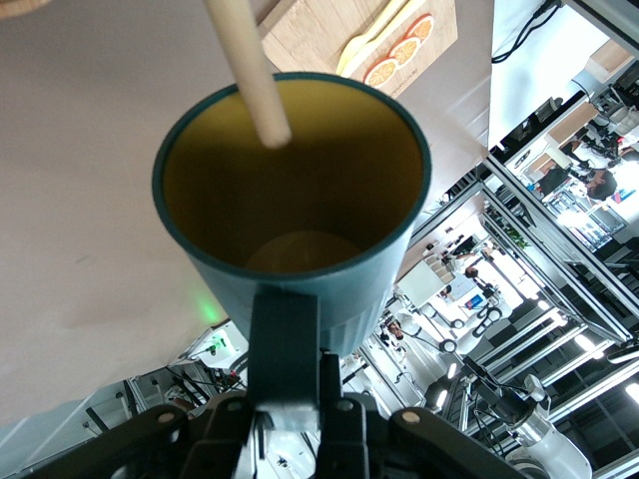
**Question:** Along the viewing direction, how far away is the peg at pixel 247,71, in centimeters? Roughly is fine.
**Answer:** 10 centimeters from the camera.

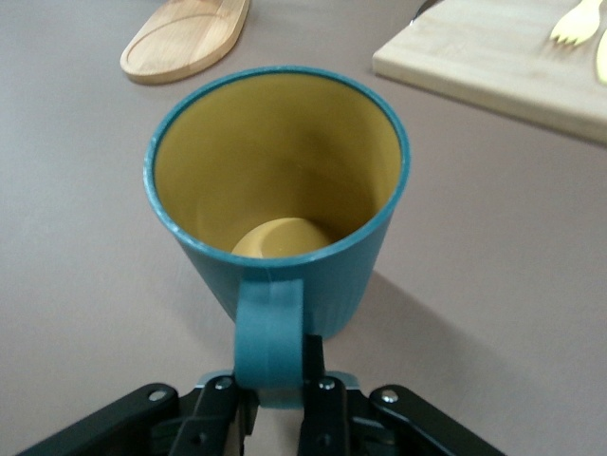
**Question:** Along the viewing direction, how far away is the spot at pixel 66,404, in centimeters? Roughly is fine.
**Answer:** 20 centimeters from the camera.

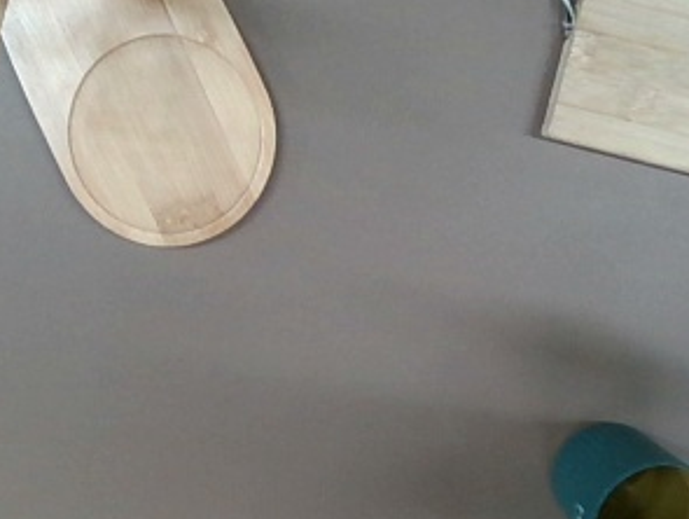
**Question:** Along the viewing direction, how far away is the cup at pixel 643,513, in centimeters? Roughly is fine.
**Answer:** 59 centimeters from the camera.

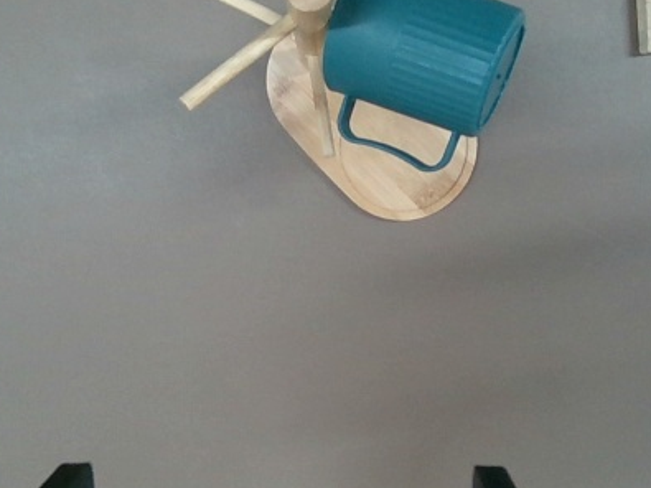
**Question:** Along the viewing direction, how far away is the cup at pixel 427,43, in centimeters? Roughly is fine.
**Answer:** 35 centimeters from the camera.

